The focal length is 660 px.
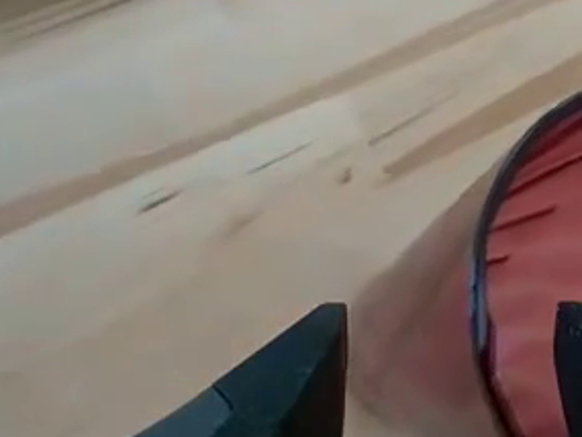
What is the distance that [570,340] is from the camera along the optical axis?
9.2 centimetres

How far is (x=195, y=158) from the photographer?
26.6 centimetres

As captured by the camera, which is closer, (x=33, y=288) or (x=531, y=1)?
(x=33, y=288)

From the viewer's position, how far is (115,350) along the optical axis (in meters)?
0.246

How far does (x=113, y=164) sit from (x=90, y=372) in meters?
0.076

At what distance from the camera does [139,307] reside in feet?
0.823

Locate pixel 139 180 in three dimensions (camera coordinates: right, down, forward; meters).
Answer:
(-0.055, -0.014, 0.261)

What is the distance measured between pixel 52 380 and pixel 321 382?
184 mm

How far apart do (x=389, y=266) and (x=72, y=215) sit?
0.395ft

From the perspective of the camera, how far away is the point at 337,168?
0.273 m

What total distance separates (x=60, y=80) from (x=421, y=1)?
0.156m

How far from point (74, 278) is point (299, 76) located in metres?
0.117

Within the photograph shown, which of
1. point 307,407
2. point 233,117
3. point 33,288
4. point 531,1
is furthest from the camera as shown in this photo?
point 531,1

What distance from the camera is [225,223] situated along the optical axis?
26.2 cm

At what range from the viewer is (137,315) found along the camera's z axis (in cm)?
25.0

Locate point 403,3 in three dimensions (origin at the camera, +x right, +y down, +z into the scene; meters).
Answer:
(0.051, -0.098, 0.296)

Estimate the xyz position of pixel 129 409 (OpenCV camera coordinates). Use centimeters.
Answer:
(-5.5, 6.7, 24.3)

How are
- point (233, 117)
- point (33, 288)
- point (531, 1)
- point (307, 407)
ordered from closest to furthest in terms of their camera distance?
1. point (307, 407)
2. point (33, 288)
3. point (233, 117)
4. point (531, 1)

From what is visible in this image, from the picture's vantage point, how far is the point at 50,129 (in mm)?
260

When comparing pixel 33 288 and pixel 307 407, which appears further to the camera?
pixel 33 288

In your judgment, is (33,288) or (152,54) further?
(152,54)

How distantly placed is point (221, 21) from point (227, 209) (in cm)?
8.0

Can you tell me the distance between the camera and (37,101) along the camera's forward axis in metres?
0.262
